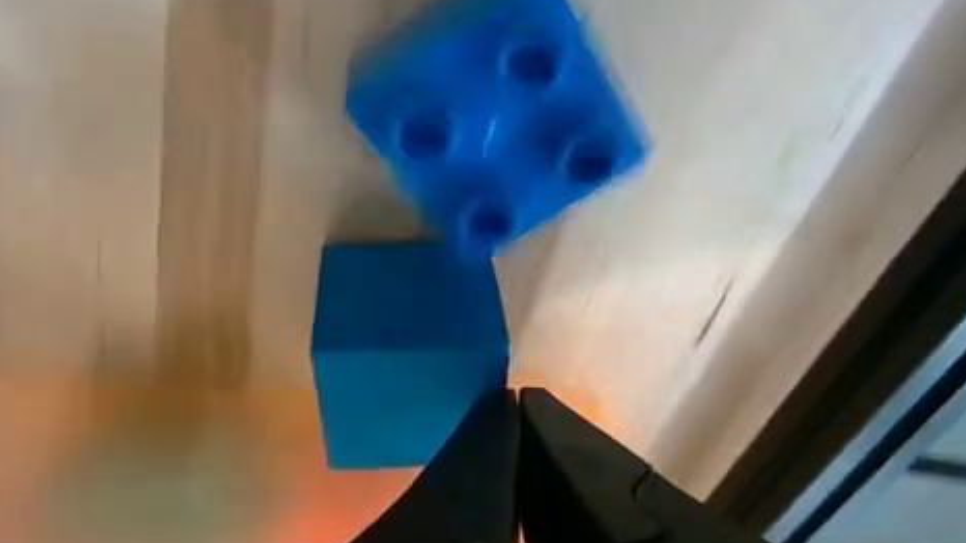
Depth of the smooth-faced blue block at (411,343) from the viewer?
It's about 100 mm away.
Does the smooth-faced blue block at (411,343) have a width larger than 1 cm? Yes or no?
Yes
